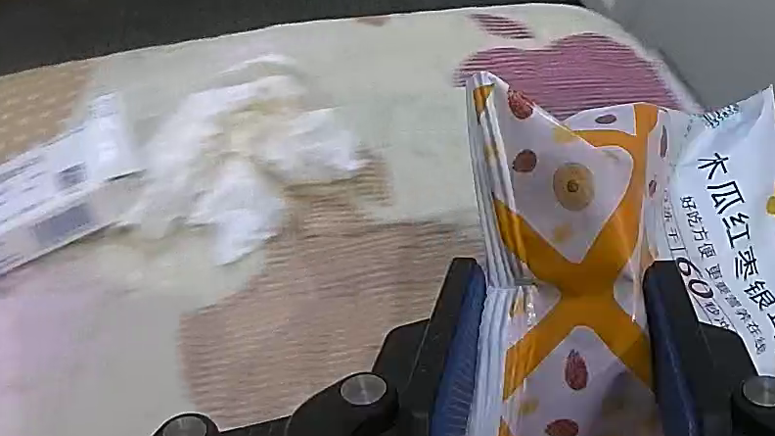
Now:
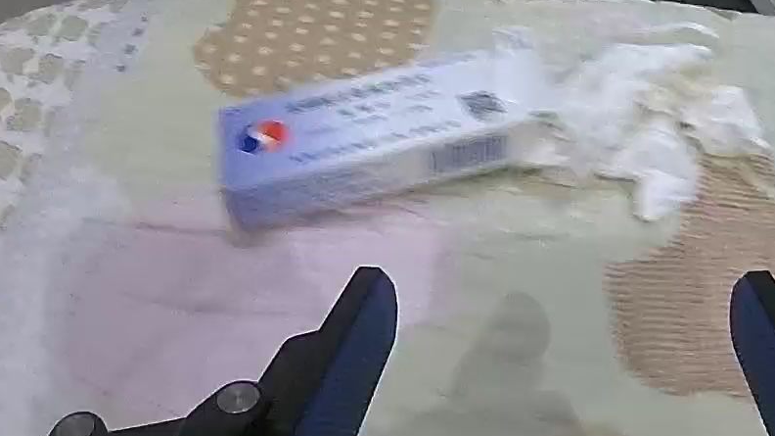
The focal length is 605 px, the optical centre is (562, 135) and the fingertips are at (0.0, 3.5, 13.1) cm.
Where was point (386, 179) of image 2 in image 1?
[10, 255]
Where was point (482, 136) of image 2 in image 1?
[68, 207]
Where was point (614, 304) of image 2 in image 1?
[186, 355]
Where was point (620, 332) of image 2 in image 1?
[190, 379]
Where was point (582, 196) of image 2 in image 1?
[172, 246]
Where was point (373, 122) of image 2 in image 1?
out of view
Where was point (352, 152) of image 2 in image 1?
out of view
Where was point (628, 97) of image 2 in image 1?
[195, 145]
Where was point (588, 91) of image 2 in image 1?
[169, 144]
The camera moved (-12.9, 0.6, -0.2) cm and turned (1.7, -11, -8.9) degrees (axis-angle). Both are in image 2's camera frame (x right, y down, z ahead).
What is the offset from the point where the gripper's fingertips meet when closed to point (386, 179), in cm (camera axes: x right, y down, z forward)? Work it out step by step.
Match in image 1: (10, 255)
Lens distortion: too large to triangulate
Depth ≈ 19.8 cm
Right of the camera ≈ -6.0 cm
Down from the camera ≈ 1.5 cm
Offset = (right, down, depth) − fingertips = (-6.0, 1.5, 19.8) − (0.0, 3.5, 13.1) = (-6.0, -2.0, 6.7) cm
Would closing now pinch that exact spot? no
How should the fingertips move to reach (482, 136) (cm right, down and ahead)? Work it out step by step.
Match in image 1: (68, 207)
Lens distortion: too large to triangulate
Depth ≈ 20.8 cm
Right of the camera = (x − centre x) × depth ÷ focal length = (482 − 562) × 20.8 ÷ 605 = -2.8 cm
Down from the camera = (y − centre y) × depth ÷ focal length = (136 − 135) × 20.8 ÷ 605 = 0.0 cm
Offset = (right, down, depth) − fingertips = (-2.8, 0.0, 20.8) − (0.0, 3.5, 13.1) = (-2.8, -3.5, 7.7) cm
Would closing now pinch that exact spot? no
